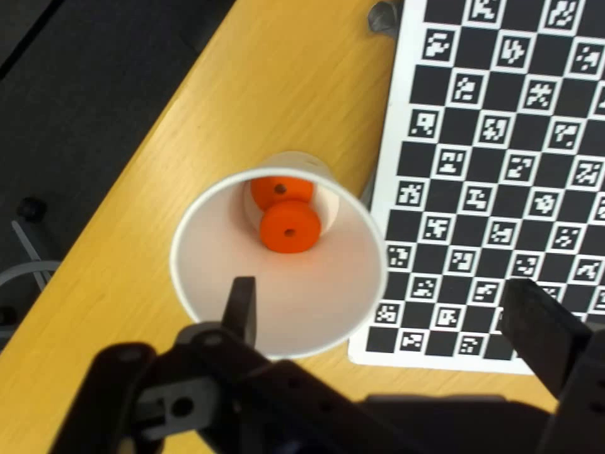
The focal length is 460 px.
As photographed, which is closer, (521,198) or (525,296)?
(525,296)

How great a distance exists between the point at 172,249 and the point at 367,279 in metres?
0.084

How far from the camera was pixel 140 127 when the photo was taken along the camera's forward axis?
1279mm

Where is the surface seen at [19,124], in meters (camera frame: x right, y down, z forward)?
(-0.797, -0.288, 1.289)

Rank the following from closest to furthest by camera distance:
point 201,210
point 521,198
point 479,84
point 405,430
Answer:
point 405,430
point 201,210
point 479,84
point 521,198

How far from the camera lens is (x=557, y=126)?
25.8 centimetres

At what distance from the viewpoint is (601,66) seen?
248 mm

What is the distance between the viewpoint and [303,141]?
280 millimetres

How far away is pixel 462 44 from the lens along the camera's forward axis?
24.1 cm

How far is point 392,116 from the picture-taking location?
25.3 centimetres

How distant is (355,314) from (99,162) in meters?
1.290

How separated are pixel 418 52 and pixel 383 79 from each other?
29 mm

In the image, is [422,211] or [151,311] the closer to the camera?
[422,211]

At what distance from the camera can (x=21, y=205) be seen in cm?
133.9

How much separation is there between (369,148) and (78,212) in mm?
1306

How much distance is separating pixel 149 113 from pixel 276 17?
110.3 centimetres

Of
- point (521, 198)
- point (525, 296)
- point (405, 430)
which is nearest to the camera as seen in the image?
point (405, 430)

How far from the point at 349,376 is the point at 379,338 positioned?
0.055m

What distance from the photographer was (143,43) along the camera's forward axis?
1200 millimetres

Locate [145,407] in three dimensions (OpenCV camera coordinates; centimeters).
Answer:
(-3.3, 3.8, 9.7)

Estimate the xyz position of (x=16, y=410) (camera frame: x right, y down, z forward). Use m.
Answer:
(-0.230, 0.148, 0.367)

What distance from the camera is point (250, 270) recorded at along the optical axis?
0.842 ft

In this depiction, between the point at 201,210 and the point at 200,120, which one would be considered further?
the point at 200,120
